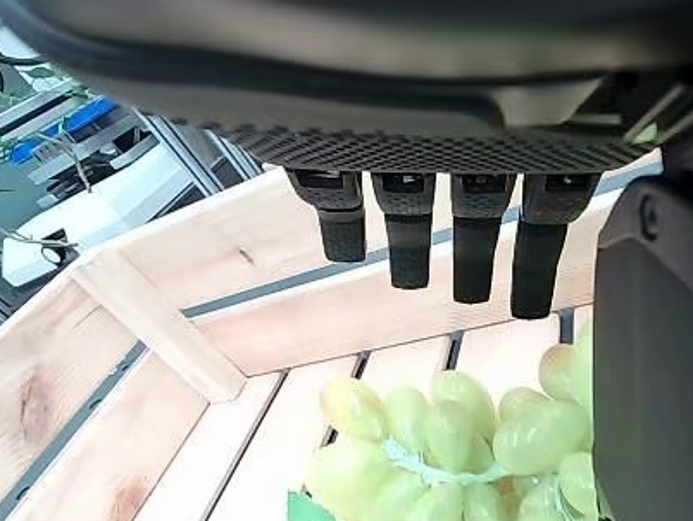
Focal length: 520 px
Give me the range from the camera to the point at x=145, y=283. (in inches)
Roughly 14.1 in

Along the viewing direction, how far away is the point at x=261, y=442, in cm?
Roughly 31.1 cm

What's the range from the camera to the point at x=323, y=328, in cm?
Roughly 33.5 cm

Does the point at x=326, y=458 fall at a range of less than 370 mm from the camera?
Yep

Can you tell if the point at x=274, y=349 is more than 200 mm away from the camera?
Yep

